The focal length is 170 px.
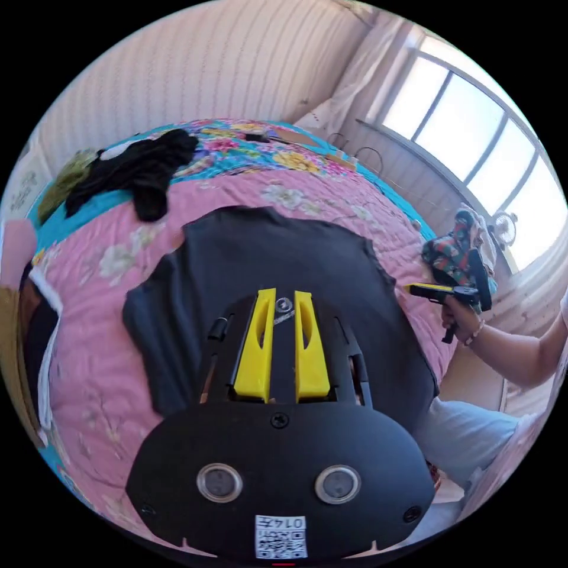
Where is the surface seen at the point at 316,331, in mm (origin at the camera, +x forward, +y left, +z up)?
(87, -16, -23)

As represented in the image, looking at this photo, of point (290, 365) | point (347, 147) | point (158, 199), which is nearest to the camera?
point (290, 365)

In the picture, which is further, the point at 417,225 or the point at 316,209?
the point at 417,225

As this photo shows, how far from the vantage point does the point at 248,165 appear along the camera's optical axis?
1.752 feet

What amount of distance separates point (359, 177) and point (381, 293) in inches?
32.56

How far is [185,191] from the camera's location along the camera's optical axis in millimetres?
374

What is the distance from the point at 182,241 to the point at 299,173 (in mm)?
542

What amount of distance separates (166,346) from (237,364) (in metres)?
0.225

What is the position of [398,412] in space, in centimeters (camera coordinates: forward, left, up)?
(24.1, -23.2, -25.4)

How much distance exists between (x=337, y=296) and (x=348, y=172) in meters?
0.897

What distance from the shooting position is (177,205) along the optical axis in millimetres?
341

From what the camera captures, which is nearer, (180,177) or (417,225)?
(180,177)

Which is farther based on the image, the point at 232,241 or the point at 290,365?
the point at 232,241

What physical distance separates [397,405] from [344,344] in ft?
1.112

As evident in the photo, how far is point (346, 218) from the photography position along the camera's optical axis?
49.5 cm

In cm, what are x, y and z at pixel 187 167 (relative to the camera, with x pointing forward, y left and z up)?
(44.6, 36.2, 44.6)

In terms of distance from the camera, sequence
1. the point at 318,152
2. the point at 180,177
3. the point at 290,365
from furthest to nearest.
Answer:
the point at 318,152, the point at 180,177, the point at 290,365

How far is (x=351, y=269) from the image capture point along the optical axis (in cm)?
39.3

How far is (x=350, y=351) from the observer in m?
0.076

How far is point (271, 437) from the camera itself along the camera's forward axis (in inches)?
1.59

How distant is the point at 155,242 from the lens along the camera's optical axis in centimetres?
28.2

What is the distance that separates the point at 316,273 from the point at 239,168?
0.508 m

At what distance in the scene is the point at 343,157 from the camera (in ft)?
2.863
